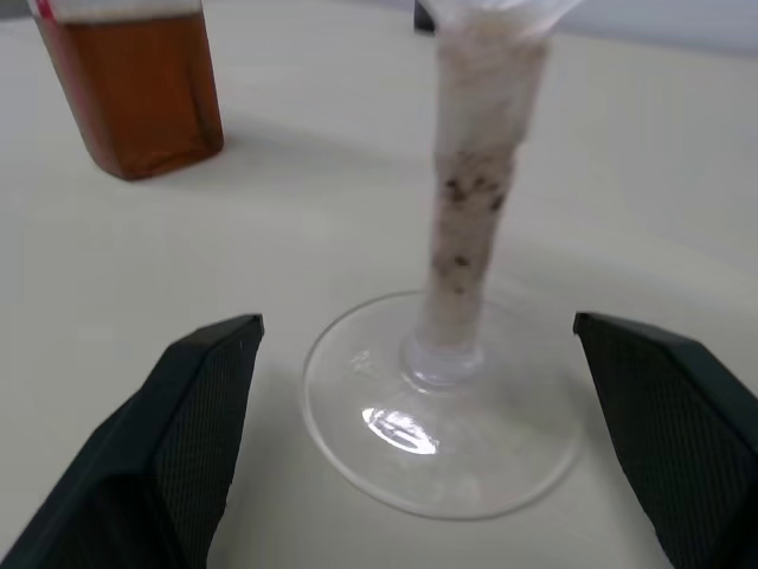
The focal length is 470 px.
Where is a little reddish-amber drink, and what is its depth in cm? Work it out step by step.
Location: (136, 89)
Edge pixels: (64, 93), (212, 69)
Apparent size = √((212 - 64)² + (93 - 69)²) = 150 px
Actual size ≈ 6.1 cm
Depth = focal length × actual size / apparent size = 470 × 6.1 / 150 = 19.1 cm
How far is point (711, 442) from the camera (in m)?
0.063
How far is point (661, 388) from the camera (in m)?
0.072
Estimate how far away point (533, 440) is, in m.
0.107
